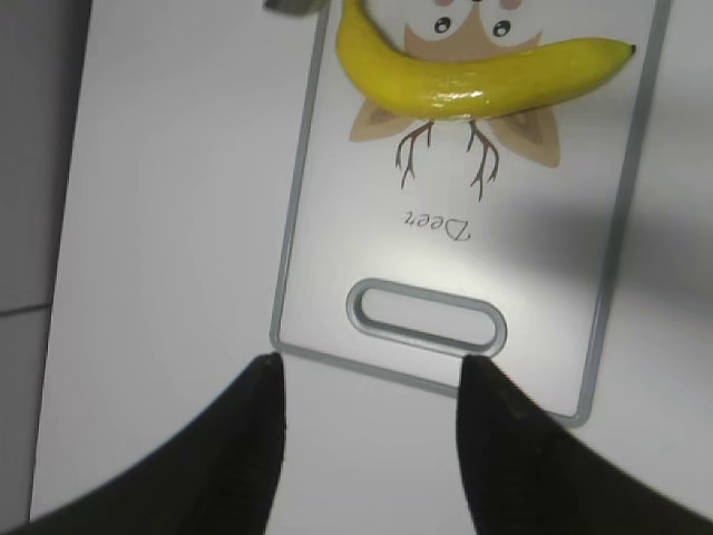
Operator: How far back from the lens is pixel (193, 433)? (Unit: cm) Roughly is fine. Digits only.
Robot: 9
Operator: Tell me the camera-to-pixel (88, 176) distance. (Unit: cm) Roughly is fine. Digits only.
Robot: 46
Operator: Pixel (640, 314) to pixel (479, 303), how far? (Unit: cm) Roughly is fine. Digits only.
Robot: 10
